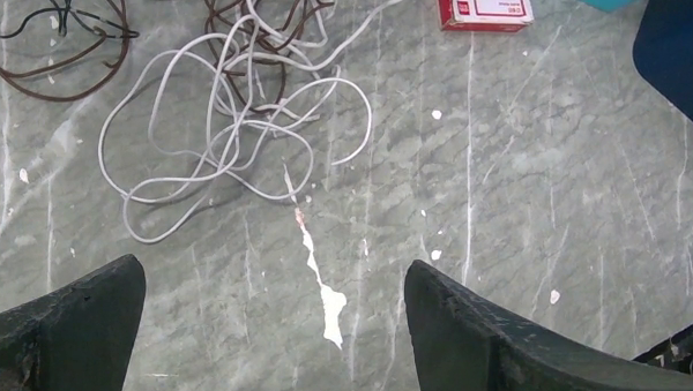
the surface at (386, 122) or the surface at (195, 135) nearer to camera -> the surface at (195, 135)
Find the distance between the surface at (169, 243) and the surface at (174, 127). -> 6.5 centimetres
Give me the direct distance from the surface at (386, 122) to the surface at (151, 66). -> 14.9 centimetres
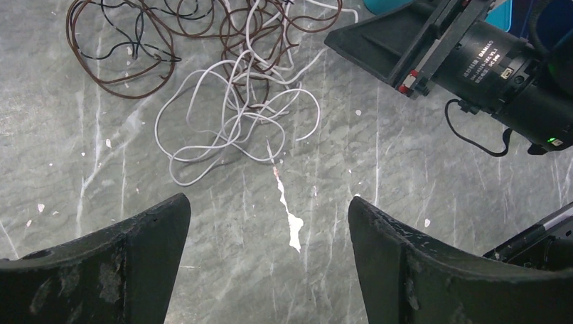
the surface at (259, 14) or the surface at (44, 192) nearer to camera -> the surface at (44, 192)
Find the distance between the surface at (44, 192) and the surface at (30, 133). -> 4.6 centimetres
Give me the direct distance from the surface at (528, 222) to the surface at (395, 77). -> 37.4 centimetres
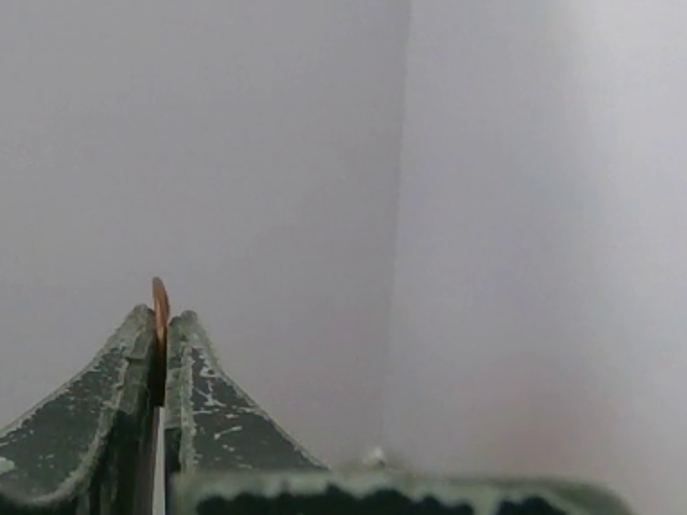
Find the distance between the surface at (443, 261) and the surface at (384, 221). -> 9.8 centimetres
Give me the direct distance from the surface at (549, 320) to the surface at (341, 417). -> 34.0 centimetres
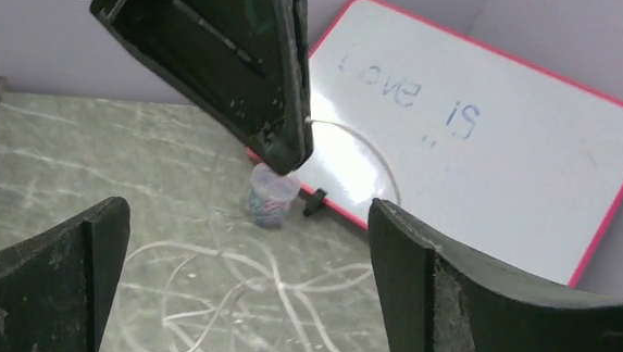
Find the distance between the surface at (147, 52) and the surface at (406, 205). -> 47.0 centimetres
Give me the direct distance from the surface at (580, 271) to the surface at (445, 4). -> 45.6 centimetres
